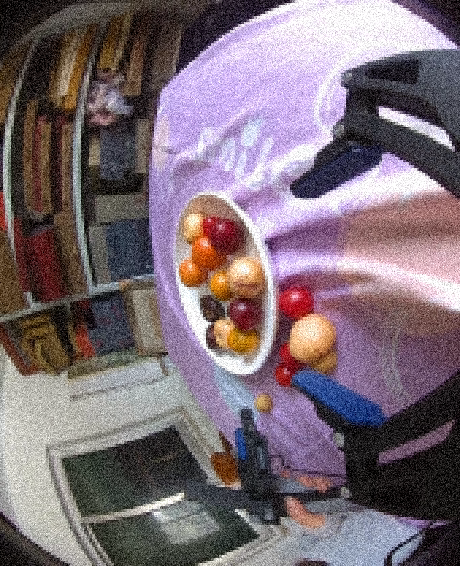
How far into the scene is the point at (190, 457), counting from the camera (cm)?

112.5 centimeters

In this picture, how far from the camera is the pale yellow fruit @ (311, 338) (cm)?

17.1 centimeters

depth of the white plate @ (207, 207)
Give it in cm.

27.9 centimeters

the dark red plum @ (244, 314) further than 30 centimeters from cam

No

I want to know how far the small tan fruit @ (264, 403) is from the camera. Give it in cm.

28.9 centimeters

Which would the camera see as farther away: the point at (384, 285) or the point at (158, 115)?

The point at (158, 115)

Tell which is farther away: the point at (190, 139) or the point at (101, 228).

The point at (101, 228)

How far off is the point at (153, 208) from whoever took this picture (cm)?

57.6 centimeters

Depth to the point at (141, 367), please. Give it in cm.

154.7 centimeters

